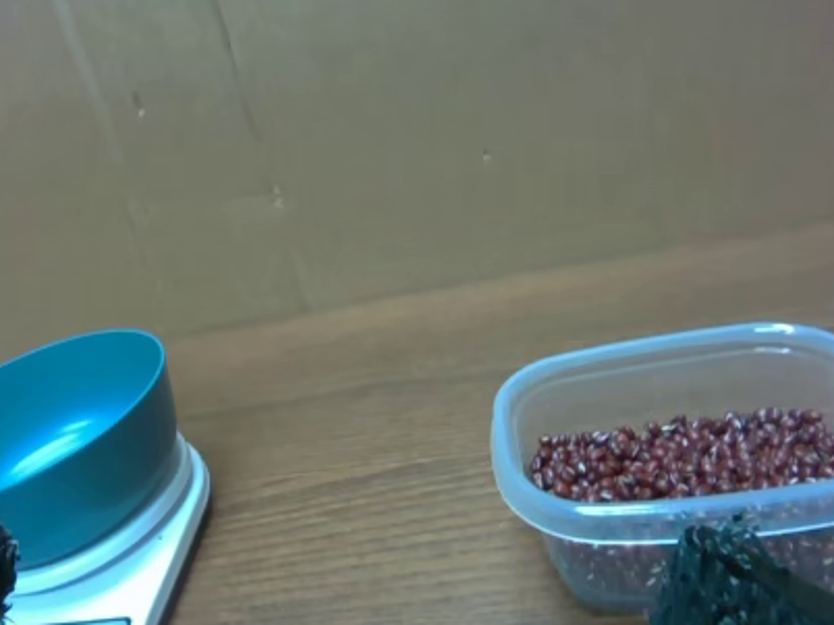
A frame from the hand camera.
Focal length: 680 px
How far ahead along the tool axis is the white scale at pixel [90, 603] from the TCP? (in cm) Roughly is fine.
approximately 18 centimeters
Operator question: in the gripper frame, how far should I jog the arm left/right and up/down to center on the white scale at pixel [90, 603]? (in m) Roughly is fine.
left by 0.13 meters, down by 0.20 meters
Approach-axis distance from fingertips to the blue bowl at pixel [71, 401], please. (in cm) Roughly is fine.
approximately 32 centimeters
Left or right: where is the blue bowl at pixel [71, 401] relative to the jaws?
left
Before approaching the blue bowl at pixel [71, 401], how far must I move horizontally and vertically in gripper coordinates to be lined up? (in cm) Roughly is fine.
left by 19 centimeters, down by 17 centimeters
